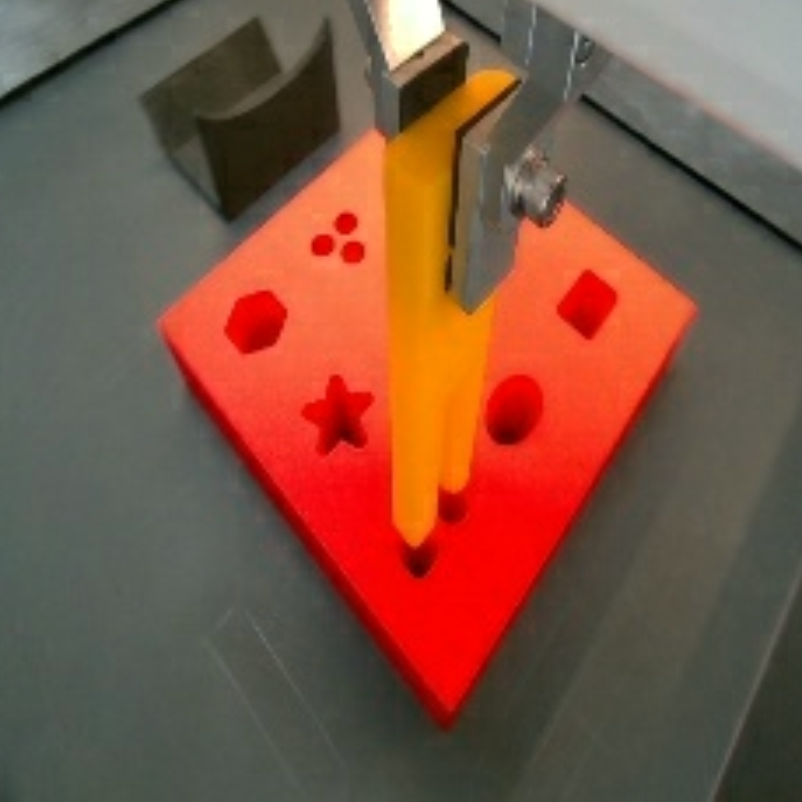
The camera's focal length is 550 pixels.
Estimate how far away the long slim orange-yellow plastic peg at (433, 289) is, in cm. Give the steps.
True span ≈ 14.2 cm
Opposite edges: (411, 544), (451, 94)
Span in the image = √((451 - 411)² + (544 - 94)²) = 452 px
Depth = focal length · true span / span in the image = 550 · 14.2 / 452 = 17.3 cm
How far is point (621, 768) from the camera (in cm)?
26.6
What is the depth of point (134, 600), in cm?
29.8
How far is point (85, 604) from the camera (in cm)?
29.7
